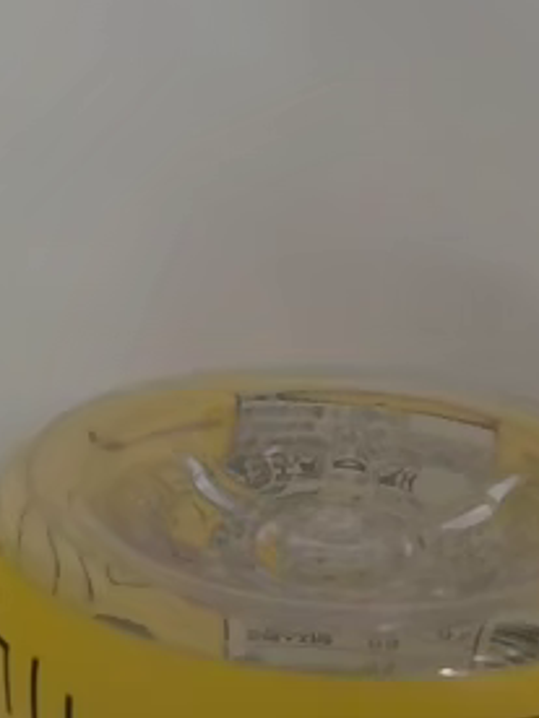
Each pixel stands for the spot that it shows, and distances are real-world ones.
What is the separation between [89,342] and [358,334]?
0.037 m

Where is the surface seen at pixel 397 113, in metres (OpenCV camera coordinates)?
(0.016, -0.030, 0.128)

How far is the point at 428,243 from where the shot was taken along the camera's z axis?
0.425 ft

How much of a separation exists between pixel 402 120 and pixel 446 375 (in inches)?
1.28

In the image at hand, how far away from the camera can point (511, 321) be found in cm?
12.8

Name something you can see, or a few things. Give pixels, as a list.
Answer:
- bottle [347, 703]

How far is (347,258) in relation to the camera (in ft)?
0.433

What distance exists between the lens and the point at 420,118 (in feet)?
0.417

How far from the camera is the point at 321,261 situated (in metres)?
0.133

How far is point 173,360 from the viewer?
0.458 feet

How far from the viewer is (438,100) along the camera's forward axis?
12.6 cm

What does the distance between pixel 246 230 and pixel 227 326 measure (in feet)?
0.043

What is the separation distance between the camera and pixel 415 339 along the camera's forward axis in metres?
0.132

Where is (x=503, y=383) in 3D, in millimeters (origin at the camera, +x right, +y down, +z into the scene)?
(30, 3, 130)

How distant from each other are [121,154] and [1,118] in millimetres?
18
